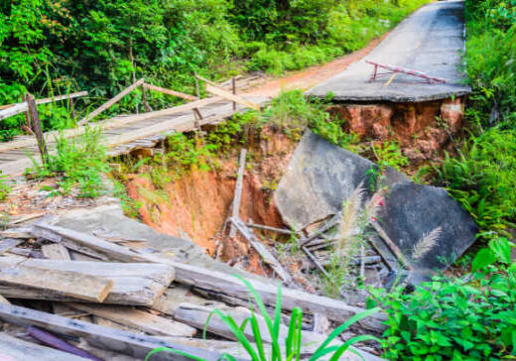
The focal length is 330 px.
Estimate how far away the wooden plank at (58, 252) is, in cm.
292.6
